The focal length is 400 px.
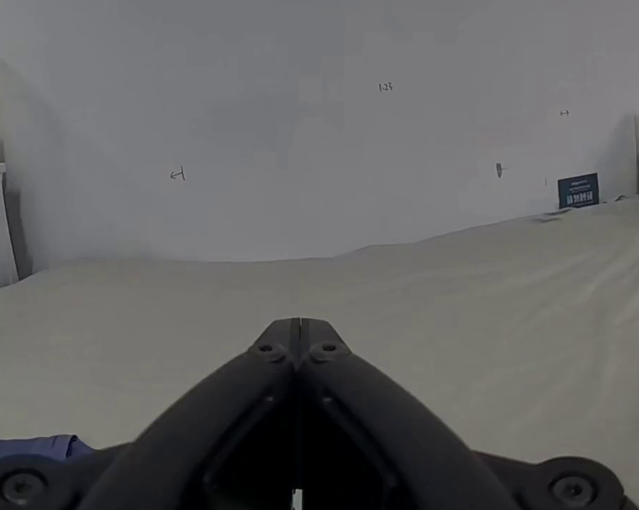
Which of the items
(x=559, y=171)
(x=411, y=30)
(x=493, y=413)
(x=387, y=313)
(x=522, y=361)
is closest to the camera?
(x=493, y=413)

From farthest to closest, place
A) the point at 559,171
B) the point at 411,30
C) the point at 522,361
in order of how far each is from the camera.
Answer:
the point at 559,171
the point at 411,30
the point at 522,361

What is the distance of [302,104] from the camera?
1.08m

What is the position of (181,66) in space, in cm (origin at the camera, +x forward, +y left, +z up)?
(103.6, 41.1, 53.8)

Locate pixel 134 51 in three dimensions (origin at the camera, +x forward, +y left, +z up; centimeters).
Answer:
(101.7, 56.7, 59.4)

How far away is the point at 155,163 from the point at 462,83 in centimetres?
96.3

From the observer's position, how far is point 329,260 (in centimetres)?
106.7

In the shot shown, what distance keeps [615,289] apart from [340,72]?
88.7 centimetres

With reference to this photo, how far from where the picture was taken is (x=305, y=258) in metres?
1.12

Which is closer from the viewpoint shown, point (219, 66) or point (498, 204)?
point (219, 66)

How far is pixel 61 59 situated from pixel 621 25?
1983 mm

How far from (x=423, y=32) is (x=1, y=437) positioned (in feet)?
4.29

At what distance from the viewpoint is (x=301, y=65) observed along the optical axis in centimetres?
104.6

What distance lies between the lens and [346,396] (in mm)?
84

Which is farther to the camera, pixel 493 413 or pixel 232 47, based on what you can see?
pixel 232 47

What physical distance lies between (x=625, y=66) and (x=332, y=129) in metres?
1.11

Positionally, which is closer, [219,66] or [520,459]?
[520,459]

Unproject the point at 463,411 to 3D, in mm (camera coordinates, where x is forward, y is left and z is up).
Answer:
(436, -163, -188)

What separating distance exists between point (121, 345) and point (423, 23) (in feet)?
3.69

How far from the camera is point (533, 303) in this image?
64.1 centimetres

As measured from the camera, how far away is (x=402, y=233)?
1.19 meters

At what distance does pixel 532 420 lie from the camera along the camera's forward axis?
0.39 m

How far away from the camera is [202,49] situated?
3.358ft
